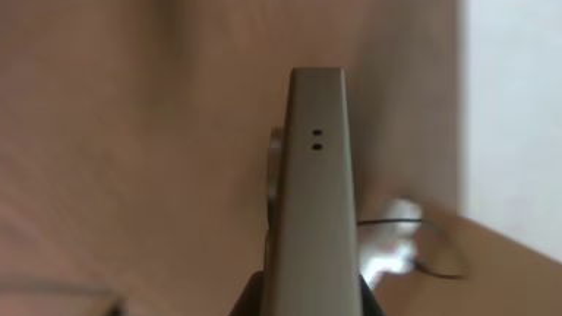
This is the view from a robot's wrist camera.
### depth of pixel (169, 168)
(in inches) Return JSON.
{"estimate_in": 14.1}

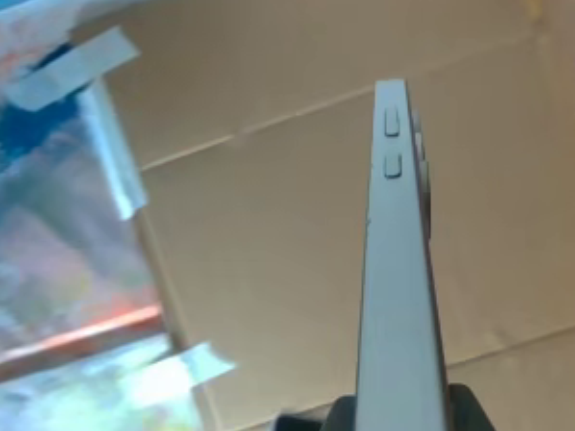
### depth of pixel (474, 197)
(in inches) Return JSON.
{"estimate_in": 30.8}

